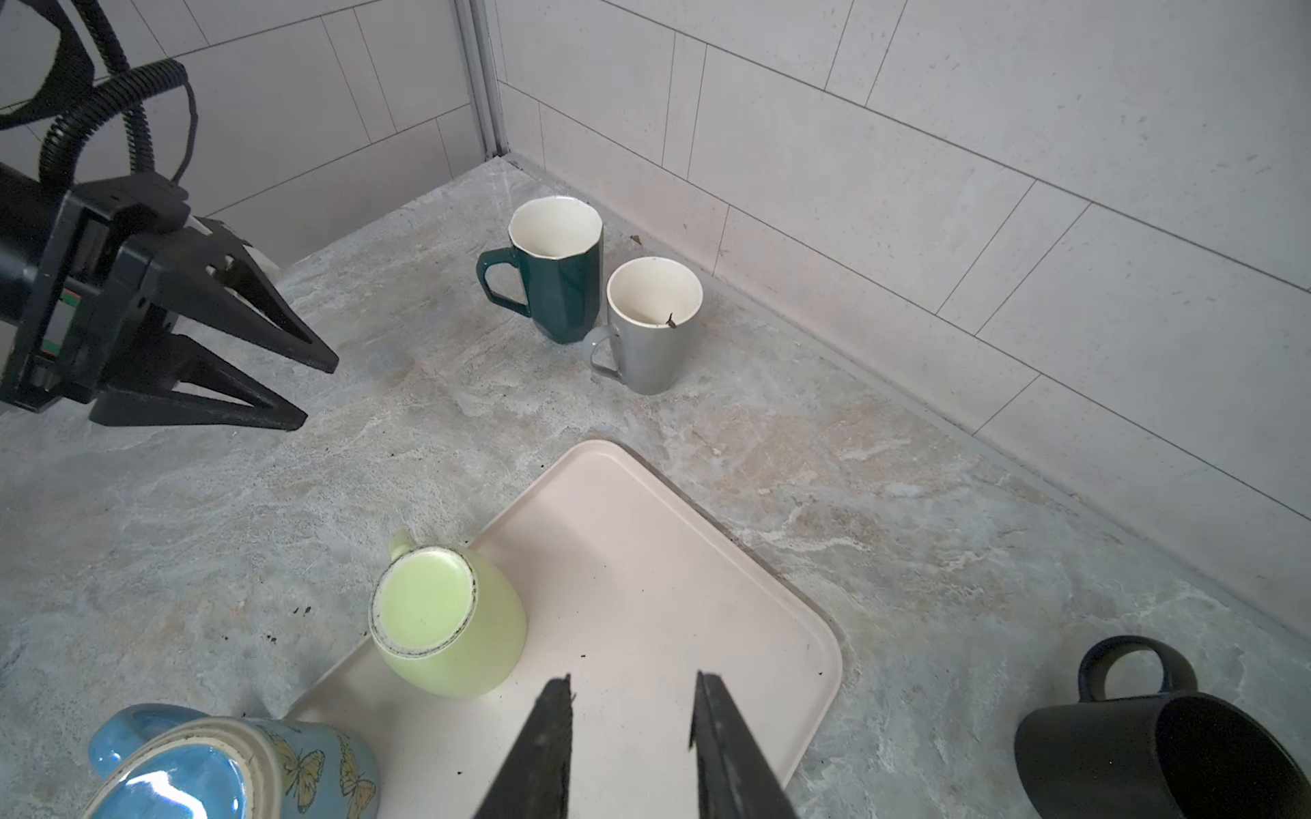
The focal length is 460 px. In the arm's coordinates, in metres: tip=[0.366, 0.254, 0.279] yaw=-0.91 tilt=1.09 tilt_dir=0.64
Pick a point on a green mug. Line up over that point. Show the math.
Green mug: at (448, 622)
Going straight down, the gripper lands at: (613, 765)
Gap right in the picture ≈ -0.091 m
Gap up in the picture ≈ 0.057 m
Picture right, in the arm's axes = (cos(yaw), sin(yaw)) = (cos(-0.91), sin(-0.91)) = (0.614, -0.790)
Picture up, in the arm's axes = (-sin(yaw), cos(yaw)) = (0.790, 0.614)
Move = gap right · picture right + gap up · picture up = -0.091 · (0.614, -0.790) + 0.057 · (0.790, 0.614) = (-0.011, 0.107) m
New position = tip + move = (0.366, 0.254) + (-0.011, 0.107) = (0.355, 0.361) m
Distance to move = √((-0.011)² + 0.107²) = 0.108 m
Lined up already (within 0.02 m)? 0.108 ≥ 0.02, so no
